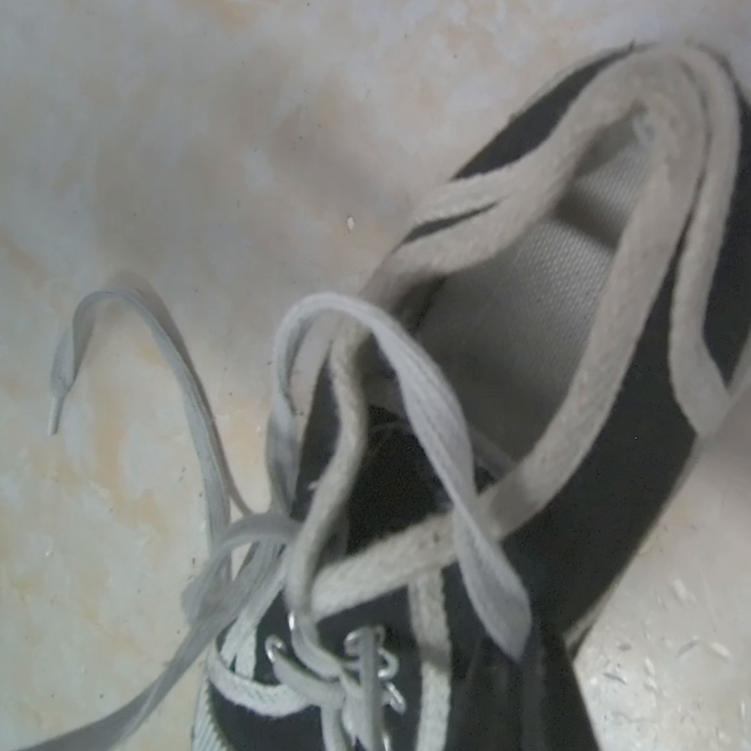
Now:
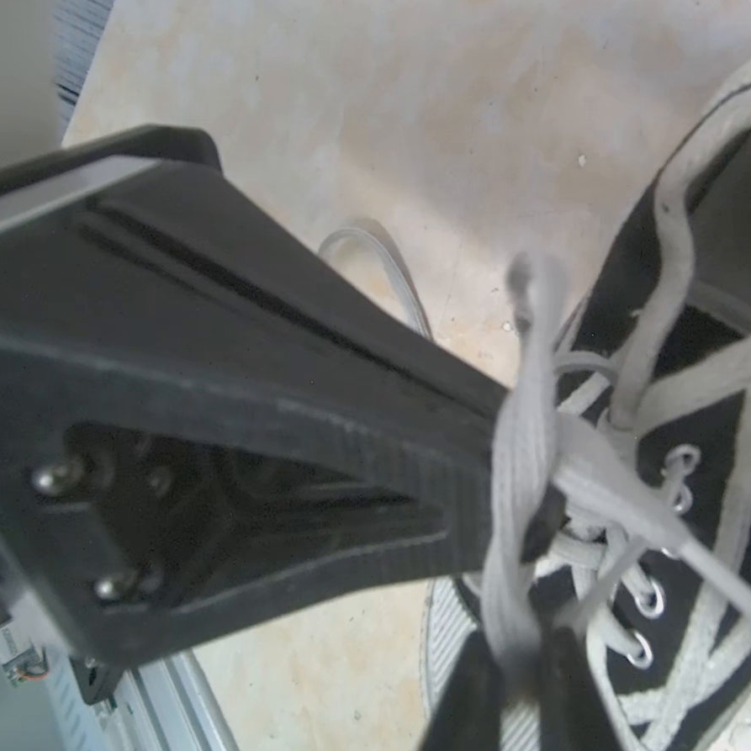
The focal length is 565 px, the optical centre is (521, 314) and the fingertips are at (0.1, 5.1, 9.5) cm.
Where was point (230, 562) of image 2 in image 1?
out of view
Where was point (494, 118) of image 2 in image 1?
[260, 167]
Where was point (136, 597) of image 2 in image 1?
out of view
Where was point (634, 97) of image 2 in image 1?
[398, 156]
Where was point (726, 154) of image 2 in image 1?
[419, 299]
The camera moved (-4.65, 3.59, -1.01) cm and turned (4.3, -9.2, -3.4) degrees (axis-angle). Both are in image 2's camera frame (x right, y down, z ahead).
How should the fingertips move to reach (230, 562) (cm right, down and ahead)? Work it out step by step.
Same point in image 1: out of view, so can't triangulate
Depth by eye ~ 8.2 cm
Right of the camera ~ -4.2 cm
Down from the camera ~ 3.3 cm
Offset = (right, down, depth) - fingertips = (-4.2, 3.3, 8.2) - (0.1, 5.1, 9.5) = (-4.3, -1.8, -1.3) cm
Between the fingers? no
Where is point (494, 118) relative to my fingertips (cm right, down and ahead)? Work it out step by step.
Same point in image 1: (260, 167)
Lens distortion: small
Corrected for the turn = (260, 167) rotated by (-4.3, 9.2, 3.4) degrees = (374, 207)
Disparity in x = 374 - 494 = -120 px
Pixels from centre = 374 - 521 = -147 px
Depth = (focal length * move right - pixels from centre * move ahead) / disparity = (565 * (-4.65) - (-147) * (-1.01)) / (-120) = (-2627.25 - 148.47) / (-120) = -2775.72 / (-120) = 23.1 cm
Right of the camera ~ -1.1 cm
Down from the camera ~ -7.5 cm
Offset = (right, down, depth) - fingertips = (-1.1, -7.5, 23.1) - (0.1, 5.1, 9.5) = (-1.2, -12.6, 13.6) cm
Between the fingers? no
